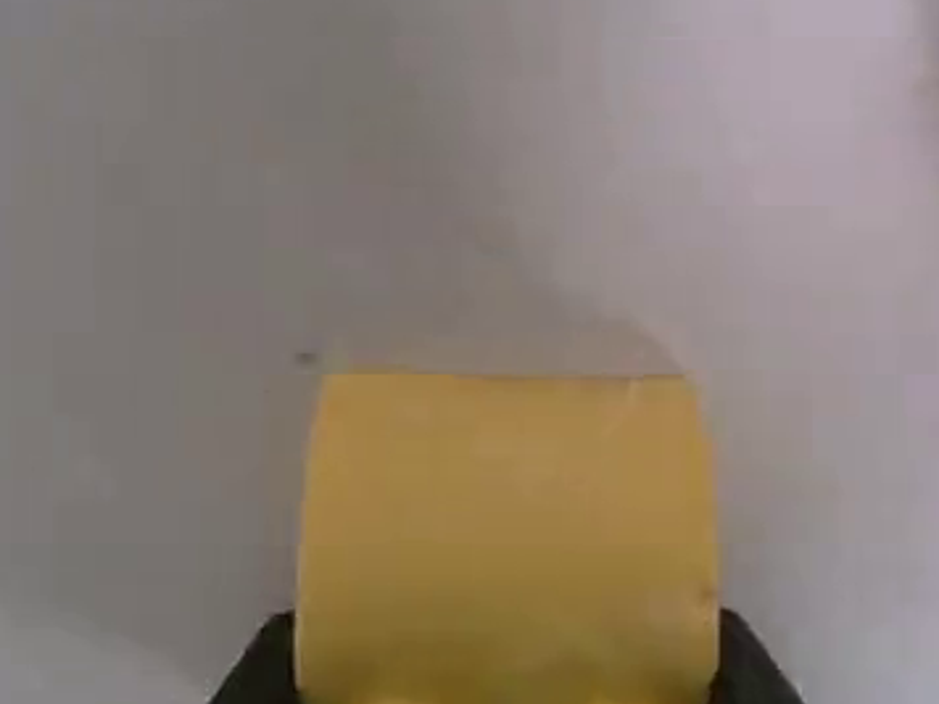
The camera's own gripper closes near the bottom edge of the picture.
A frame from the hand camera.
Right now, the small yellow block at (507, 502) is 1 inch from the gripper tips.
